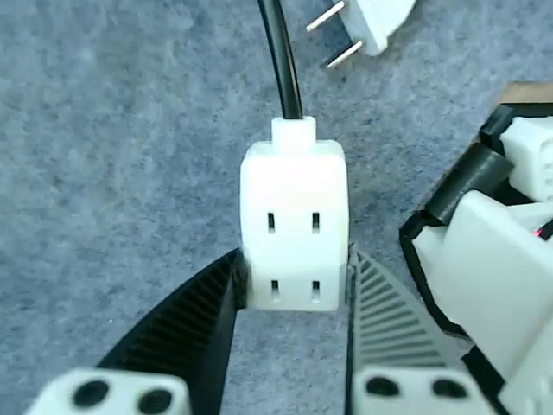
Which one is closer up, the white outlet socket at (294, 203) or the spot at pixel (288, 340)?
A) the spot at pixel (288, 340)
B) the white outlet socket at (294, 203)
B) the white outlet socket at (294, 203)

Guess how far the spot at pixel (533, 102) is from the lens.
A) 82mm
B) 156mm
B) 156mm

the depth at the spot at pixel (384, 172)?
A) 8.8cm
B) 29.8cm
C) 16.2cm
C) 16.2cm

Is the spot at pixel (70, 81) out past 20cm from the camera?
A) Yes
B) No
B) No

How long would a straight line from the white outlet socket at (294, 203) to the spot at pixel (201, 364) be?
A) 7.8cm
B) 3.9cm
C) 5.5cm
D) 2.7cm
C) 5.5cm

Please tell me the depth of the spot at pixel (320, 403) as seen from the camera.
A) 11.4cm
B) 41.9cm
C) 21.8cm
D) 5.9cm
C) 21.8cm

